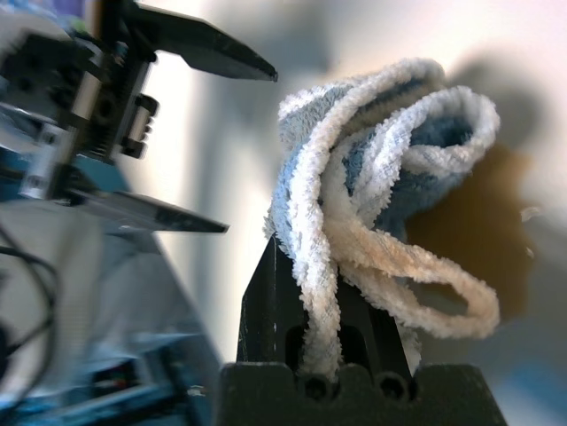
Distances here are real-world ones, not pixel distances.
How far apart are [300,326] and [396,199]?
2.47 inches

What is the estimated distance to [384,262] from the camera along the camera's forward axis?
8.8 cm

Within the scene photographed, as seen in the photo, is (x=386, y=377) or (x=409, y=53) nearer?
(x=386, y=377)

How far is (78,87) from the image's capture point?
15.9cm

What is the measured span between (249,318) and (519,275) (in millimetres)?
96

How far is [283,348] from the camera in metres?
0.073

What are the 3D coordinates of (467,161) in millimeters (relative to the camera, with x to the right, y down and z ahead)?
(54, -15, 99)

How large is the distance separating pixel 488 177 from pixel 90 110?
177 mm

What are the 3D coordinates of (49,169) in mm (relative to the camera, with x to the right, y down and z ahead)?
(-103, -19, 155)

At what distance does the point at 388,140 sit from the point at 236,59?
0.115 meters

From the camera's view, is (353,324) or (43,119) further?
(43,119)

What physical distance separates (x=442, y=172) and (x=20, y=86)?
0.178 meters

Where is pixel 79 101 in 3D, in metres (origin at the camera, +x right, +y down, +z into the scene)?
(-0.093, -0.052, 0.161)

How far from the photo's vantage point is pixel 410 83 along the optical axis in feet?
0.355

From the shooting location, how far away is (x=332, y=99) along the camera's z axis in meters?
0.113

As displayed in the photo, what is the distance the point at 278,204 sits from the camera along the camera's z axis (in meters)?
0.101

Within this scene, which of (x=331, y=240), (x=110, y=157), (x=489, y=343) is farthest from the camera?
(x=110, y=157)

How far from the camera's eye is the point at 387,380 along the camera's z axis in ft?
0.212

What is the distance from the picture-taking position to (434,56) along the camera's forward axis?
0.141 metres

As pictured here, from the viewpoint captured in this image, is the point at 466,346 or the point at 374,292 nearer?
the point at 374,292

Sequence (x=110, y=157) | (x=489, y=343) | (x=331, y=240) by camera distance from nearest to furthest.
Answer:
(x=331, y=240) < (x=489, y=343) < (x=110, y=157)

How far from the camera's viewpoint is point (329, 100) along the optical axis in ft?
0.372

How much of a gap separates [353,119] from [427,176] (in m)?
0.029
